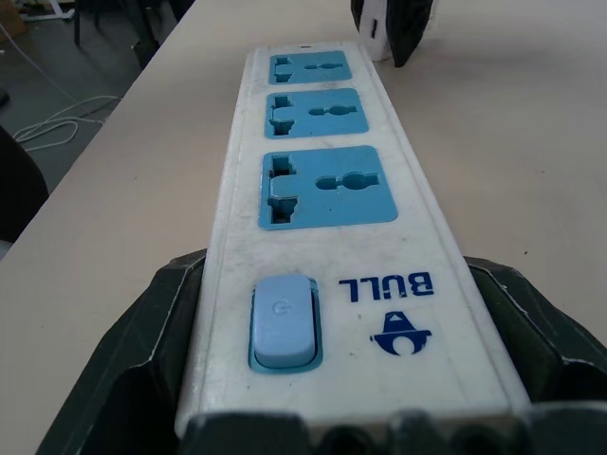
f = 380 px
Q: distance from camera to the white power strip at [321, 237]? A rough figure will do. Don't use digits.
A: Eighty millimetres.
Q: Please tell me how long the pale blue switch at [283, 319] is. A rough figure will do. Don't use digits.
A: Sixteen millimetres.
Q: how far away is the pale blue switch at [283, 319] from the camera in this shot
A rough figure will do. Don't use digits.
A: Sixty-four millimetres.
